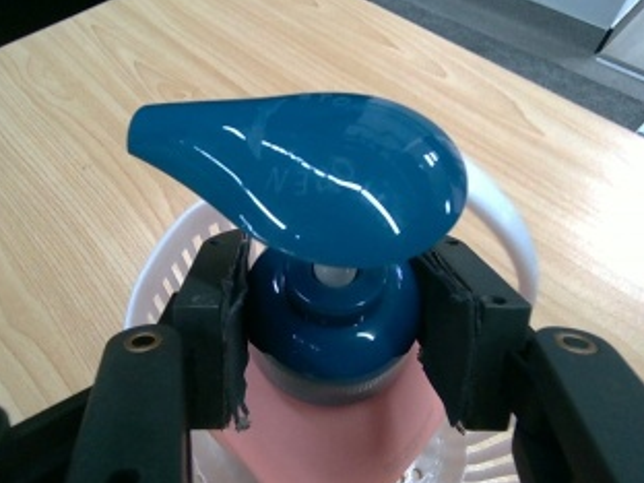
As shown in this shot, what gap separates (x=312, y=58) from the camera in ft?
1.19

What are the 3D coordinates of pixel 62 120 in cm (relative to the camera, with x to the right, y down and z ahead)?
(-19.1, -8.9, 31.7)

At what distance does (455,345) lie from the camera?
7.8cm

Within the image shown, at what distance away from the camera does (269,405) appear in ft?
0.30

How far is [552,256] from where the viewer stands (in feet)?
0.87

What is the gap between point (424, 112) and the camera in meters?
0.33

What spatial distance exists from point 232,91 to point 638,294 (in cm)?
29.1

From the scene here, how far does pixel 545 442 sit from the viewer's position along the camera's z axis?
0.216ft

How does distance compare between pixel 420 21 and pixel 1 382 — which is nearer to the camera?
pixel 1 382

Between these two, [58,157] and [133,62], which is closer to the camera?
[58,157]

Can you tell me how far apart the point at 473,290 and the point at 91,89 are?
35.4 centimetres

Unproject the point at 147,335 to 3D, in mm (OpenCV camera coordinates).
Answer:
(-27, 15, 68)

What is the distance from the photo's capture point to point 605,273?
0.26 meters

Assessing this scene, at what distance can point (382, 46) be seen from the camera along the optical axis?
373 millimetres

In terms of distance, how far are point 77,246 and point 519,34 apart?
155.0 cm

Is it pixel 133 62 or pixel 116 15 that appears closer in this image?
pixel 133 62

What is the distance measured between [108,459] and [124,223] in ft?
0.80
